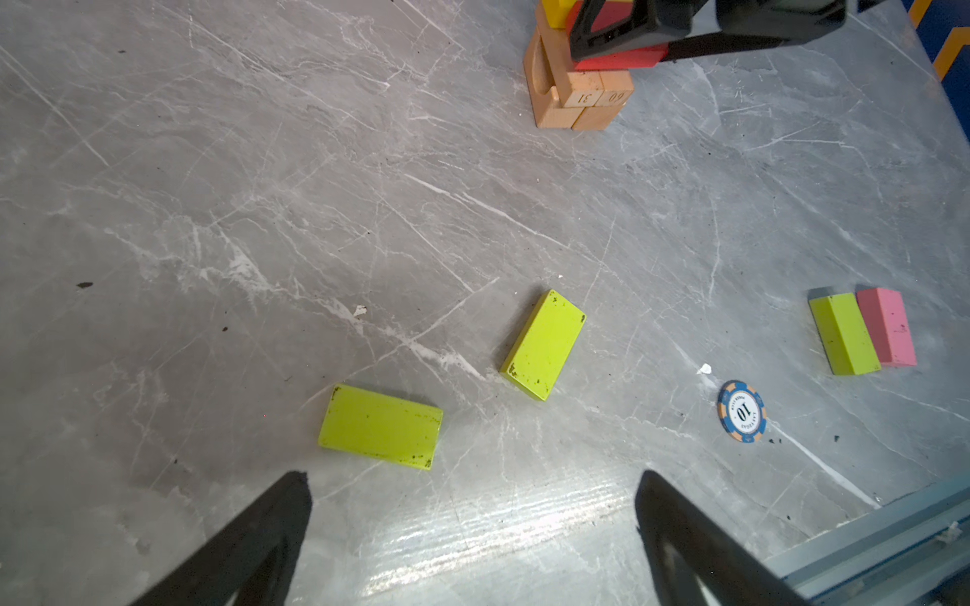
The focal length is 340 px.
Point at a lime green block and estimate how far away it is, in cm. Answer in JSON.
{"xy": [379, 425], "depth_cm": 18.1}
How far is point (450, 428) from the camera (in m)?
0.203
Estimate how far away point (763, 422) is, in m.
0.250
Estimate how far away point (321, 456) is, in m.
0.185
